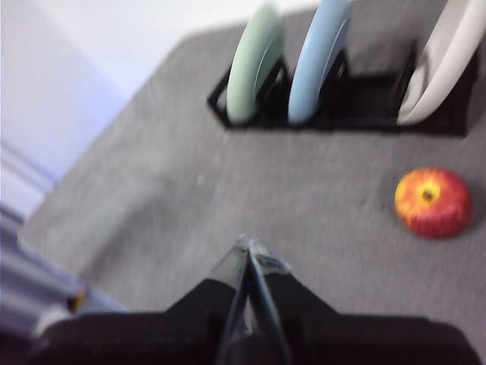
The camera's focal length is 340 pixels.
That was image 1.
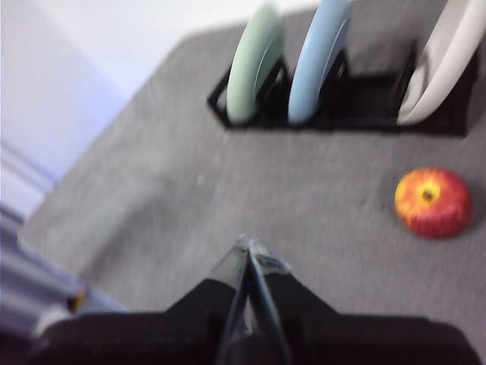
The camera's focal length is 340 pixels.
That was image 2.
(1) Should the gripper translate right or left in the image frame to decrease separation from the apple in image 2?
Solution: right
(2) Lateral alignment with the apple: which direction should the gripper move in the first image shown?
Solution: right
